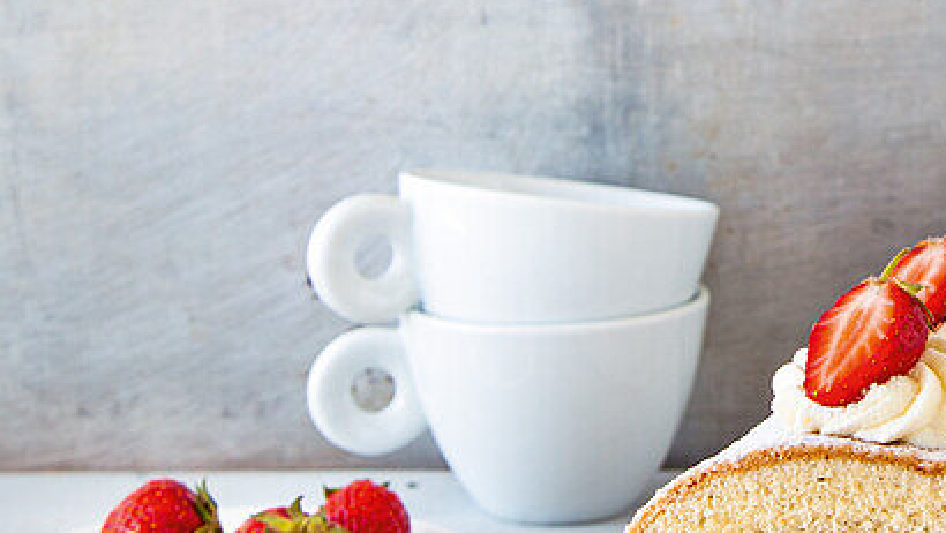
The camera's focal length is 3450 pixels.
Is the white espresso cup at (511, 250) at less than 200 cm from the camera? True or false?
True.
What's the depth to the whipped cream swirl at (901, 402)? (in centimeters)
73.5 cm.
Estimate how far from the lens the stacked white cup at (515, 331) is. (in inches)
36.8 in.
